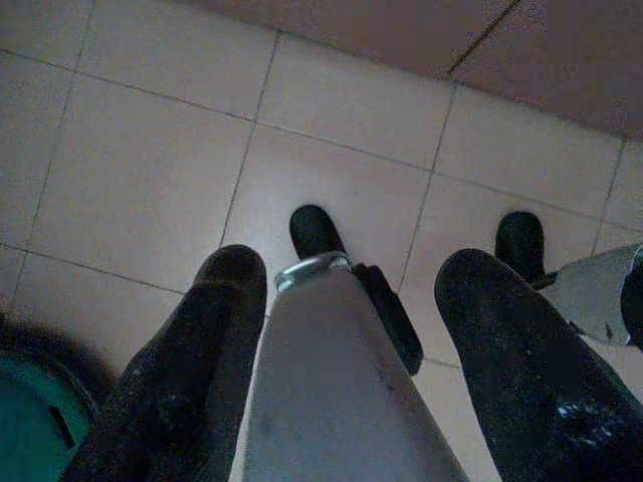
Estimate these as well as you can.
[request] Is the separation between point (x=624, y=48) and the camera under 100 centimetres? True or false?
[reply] true
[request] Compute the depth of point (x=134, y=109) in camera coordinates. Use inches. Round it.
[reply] 24
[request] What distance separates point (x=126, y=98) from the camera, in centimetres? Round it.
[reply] 60
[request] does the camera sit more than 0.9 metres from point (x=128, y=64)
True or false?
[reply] false
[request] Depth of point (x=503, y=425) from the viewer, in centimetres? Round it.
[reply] 7
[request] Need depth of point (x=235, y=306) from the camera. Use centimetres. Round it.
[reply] 7
